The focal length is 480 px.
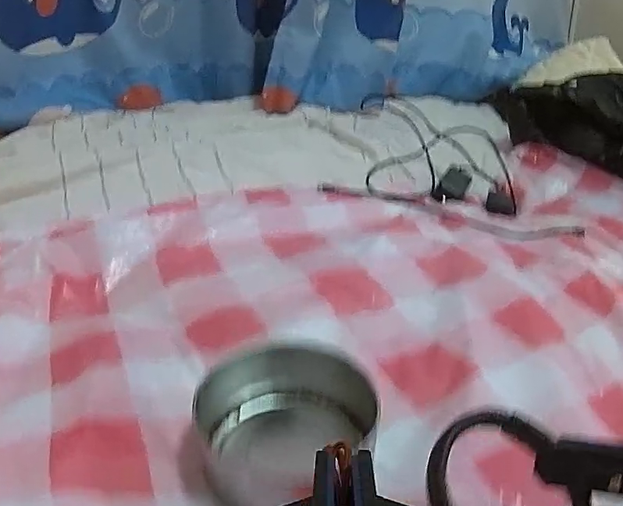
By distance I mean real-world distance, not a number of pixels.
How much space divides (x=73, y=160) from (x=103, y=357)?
0.440 meters

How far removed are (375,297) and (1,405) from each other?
11.83 inches

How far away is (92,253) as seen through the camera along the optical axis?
43.8 cm

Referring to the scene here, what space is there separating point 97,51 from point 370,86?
0.534 meters

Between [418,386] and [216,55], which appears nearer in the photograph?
[418,386]

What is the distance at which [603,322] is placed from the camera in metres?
0.366

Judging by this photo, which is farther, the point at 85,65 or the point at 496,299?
the point at 85,65

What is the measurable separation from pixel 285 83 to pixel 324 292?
0.589m

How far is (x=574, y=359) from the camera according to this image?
1.051ft

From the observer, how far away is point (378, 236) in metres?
0.493

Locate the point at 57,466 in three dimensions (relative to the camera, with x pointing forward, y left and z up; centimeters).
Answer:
(20.6, 13.4, -10.3)

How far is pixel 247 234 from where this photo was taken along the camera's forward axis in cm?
49.5

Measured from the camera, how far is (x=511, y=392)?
290mm

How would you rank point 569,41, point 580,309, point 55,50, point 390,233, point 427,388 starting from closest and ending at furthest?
1. point 427,388
2. point 580,309
3. point 390,233
4. point 55,50
5. point 569,41

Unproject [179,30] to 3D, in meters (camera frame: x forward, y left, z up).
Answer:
(0.897, 0.269, 0.470)

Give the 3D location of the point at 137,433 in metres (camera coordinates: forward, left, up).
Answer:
(0.249, 0.102, -0.100)

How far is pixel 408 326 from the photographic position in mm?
372

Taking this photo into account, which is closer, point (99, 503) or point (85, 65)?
point (99, 503)

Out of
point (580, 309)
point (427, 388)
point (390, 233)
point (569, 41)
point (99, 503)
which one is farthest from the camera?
point (569, 41)

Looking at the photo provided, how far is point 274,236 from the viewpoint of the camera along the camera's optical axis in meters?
0.501

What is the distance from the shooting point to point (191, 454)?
0.252 metres

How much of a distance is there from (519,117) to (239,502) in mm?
801

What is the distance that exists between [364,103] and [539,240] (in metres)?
0.505
